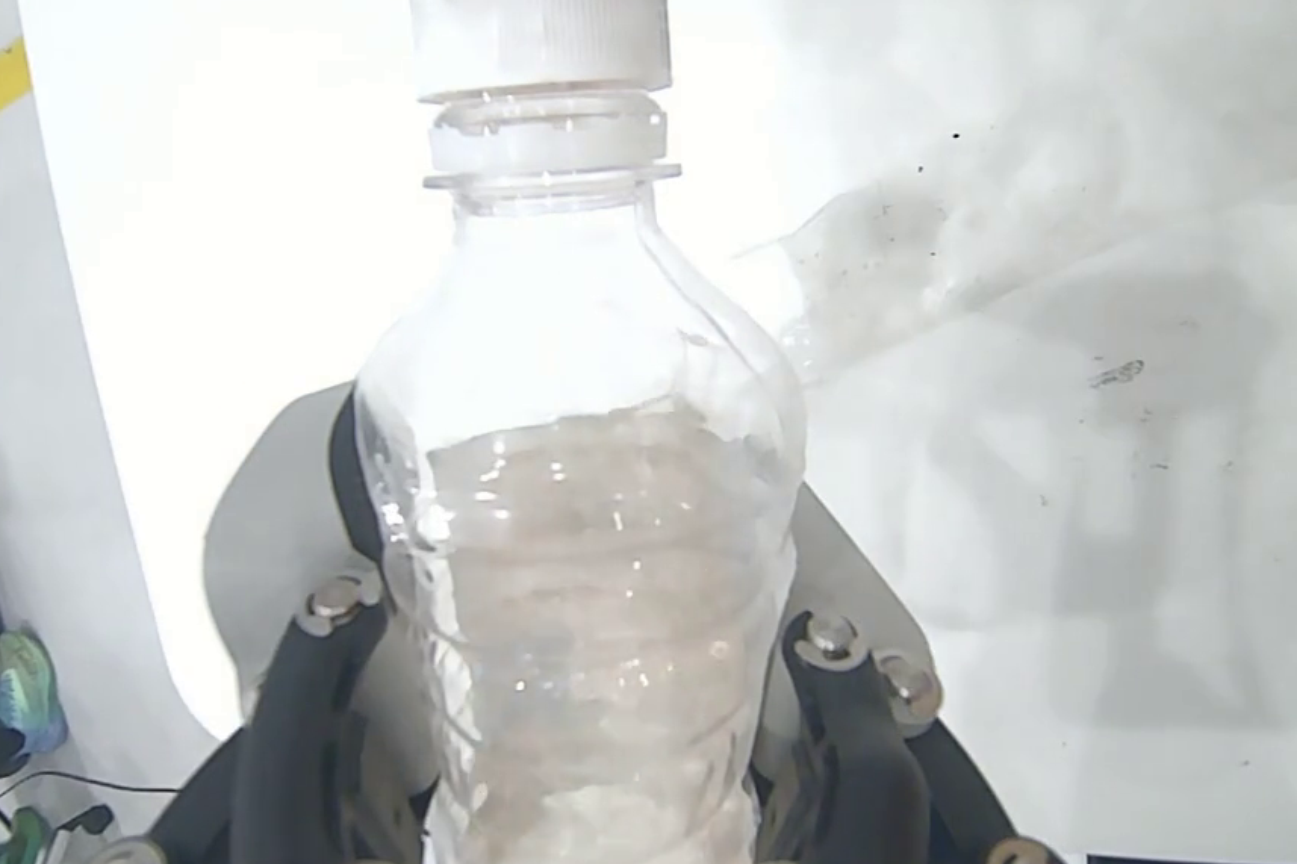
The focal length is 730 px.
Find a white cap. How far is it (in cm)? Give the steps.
Location: (538, 17)
Opposite edges: (413, 31), (666, 19)
Size in pixels = sqrt((666 - 413)^2 + (31 - 19)^2) = 253 px
True size ≈ 3.0 cm
Distance from the camera = focal length * true size / size in pixels = 730 * 3.0 / 253 = 8.7 cm
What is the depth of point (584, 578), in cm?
8.8
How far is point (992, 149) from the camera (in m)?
0.19
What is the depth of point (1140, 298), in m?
0.19
